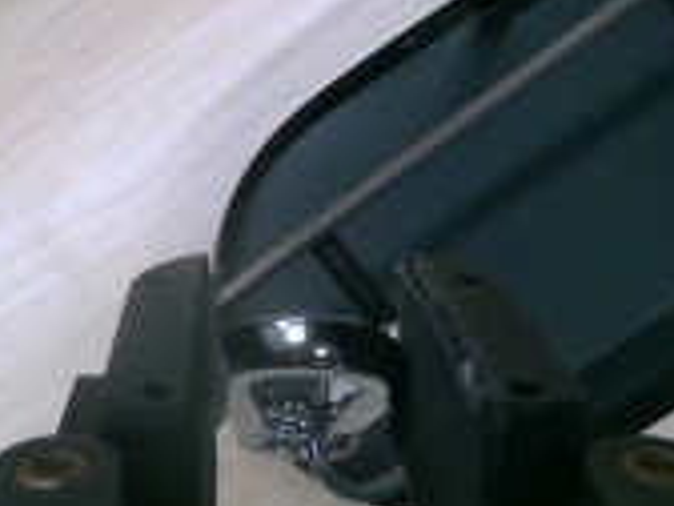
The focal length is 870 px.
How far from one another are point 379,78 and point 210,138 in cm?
6.4

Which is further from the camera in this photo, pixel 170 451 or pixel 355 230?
pixel 355 230

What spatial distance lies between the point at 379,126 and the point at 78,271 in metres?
0.122

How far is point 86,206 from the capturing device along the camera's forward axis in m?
0.313

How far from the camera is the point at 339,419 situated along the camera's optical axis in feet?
0.340

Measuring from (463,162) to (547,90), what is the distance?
0.125 feet

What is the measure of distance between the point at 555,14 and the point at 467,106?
0.155 feet

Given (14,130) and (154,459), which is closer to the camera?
(154,459)

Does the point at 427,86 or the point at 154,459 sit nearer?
the point at 154,459

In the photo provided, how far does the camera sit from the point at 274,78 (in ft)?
1.038

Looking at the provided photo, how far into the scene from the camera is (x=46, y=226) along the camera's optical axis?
313mm

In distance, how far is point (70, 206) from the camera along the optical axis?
31.3 cm

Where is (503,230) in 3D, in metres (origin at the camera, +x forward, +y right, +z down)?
(0.321, 0.058, -0.008)

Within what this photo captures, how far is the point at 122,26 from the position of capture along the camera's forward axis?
311 millimetres

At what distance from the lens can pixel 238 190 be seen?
307mm

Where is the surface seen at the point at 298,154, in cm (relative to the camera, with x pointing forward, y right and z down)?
(31.5, -1.5, -3.5)

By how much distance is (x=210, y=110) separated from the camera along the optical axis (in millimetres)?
315

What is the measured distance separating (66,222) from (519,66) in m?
0.172

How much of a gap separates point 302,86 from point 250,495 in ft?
0.498

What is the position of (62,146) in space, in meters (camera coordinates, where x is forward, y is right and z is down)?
(0.312, -0.101, -0.039)

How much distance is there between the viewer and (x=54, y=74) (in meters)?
0.310
